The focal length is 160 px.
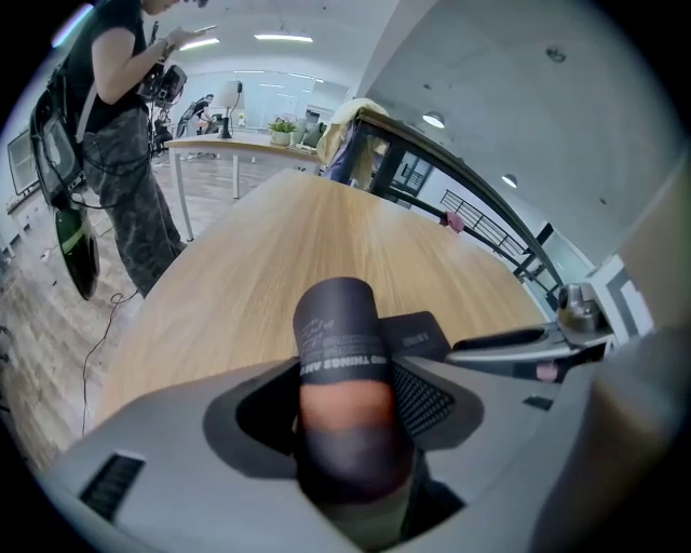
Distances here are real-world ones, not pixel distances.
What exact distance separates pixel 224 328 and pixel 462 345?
21.5 centimetres

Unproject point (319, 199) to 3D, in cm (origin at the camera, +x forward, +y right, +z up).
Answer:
(31.5, -5.5, 16.2)

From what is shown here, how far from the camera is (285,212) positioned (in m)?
0.23

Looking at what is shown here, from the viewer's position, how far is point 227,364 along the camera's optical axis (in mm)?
84

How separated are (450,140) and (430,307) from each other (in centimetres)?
632.2

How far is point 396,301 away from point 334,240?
0.385 ft

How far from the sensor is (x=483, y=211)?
180.15 inches

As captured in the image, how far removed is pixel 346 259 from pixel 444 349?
0.14 m

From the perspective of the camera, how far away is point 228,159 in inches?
106.72

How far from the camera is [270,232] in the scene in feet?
0.62

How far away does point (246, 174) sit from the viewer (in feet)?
7.53

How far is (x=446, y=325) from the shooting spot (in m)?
0.18

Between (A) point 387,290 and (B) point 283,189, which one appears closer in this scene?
(A) point 387,290

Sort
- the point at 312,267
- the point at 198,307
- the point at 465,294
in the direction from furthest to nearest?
the point at 465,294
the point at 312,267
the point at 198,307

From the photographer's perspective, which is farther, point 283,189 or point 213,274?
point 283,189

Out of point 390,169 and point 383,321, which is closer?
point 383,321

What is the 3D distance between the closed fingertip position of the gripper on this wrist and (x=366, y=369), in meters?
0.04

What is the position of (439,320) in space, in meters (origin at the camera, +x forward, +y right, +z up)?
(0.182, 0.117, -0.054)

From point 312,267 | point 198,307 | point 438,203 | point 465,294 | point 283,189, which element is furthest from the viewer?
point 438,203

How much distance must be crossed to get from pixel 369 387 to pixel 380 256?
0.19 metres

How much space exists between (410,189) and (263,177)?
5544 mm

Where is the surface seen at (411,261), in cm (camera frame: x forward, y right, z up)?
(26.0, 11.1, 2.6)

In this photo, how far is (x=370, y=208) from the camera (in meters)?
0.38

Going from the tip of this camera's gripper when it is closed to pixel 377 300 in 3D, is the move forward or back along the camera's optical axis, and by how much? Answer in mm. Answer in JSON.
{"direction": "forward", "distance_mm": 59}

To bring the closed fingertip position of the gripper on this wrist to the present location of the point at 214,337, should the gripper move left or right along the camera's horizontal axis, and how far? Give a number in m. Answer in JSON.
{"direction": "left", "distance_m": 0.099}

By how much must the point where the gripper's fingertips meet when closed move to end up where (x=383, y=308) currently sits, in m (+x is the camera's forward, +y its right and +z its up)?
(0.055, 0.032, 0.021)

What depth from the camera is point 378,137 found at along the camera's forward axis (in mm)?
454
